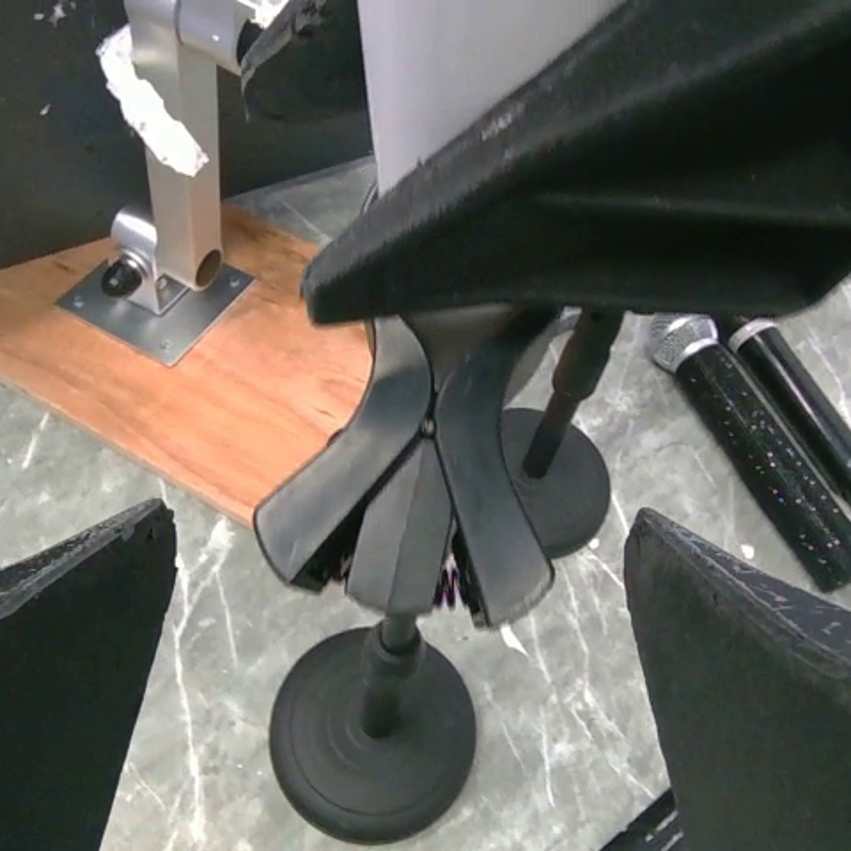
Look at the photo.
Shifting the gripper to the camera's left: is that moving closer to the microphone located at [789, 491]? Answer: no
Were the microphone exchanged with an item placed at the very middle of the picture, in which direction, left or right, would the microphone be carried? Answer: left
